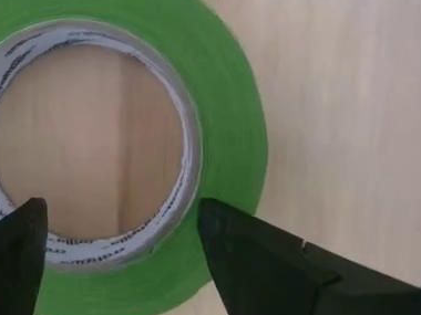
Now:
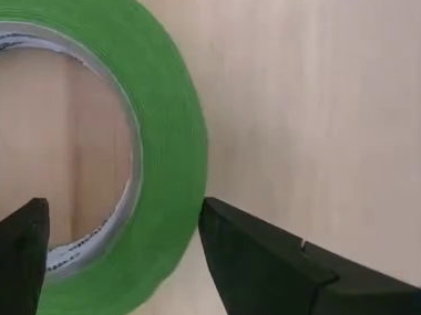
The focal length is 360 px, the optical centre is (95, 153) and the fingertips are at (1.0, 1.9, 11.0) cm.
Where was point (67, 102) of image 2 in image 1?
[121, 99]
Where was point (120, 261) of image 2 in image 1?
[167, 258]
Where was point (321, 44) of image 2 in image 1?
[377, 49]
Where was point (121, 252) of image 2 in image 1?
[169, 249]
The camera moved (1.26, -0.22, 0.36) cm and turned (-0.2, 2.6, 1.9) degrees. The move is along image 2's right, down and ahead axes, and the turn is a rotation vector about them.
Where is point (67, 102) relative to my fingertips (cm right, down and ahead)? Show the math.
Match in image 1: (121, 99)
Lens distortion: small
Corrected for the turn = (121, 99) rotated by (0.2, -2.6, -1.9) degrees = (103, 97)
Disparity in x = 103 − 67 = 36 px
Pixels from centre = 103 − 95 = 8 px
Depth = (focal length × move right − pixels from centre × move ahead) ÷ disparity = (360 × 1.26 − 8 × 0.36) ÷ 36 = (453.6 − 2.88) ÷ 36 = 450.72 ÷ 36 = 12.5 cm
Right of the camera = (x − centre x) × depth ÷ focal length = (67 − 95) × 12.5 ÷ 360 = -1.0 cm
Down from the camera = (y − centre y) × depth ÷ focal length = (102 − 153) × 12.5 ÷ 360 = -1.8 cm
From the fingertips = (right, down, depth) − fingertips = (-1.0, -1.8, 12.5) − (1.0, 1.9, 11.0) = (-2.0, -3.7, 1.5) cm
Would the fingertips close on that exact spot? no
